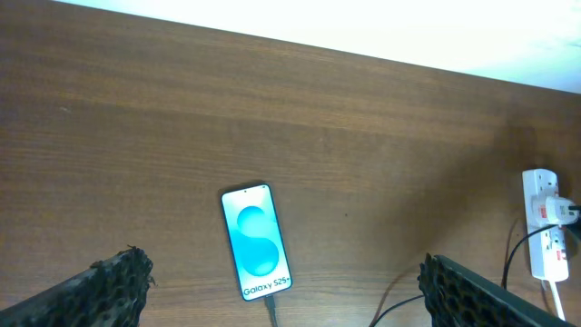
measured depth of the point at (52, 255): 38 cm.
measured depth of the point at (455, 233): 53 cm.
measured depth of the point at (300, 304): 44 cm.
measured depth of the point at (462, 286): 8 cm.
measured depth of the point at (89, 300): 7 cm.
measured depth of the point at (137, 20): 46 cm.
